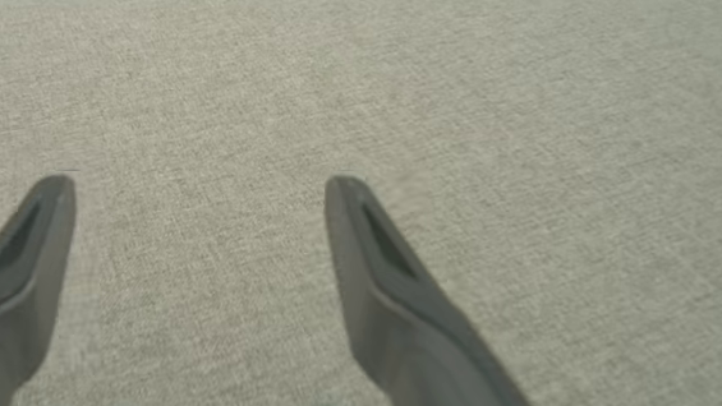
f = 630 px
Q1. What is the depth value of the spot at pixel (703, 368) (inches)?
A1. It's about 6.9in away.

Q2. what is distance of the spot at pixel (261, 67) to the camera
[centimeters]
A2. Roughly 24.3cm from the viewpoint.

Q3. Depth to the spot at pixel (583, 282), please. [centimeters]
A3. 18.9cm or so.

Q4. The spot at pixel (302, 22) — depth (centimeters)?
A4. Approximately 27.8cm.

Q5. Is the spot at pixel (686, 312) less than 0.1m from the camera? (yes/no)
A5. No.

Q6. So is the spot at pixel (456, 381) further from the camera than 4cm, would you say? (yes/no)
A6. Yes.

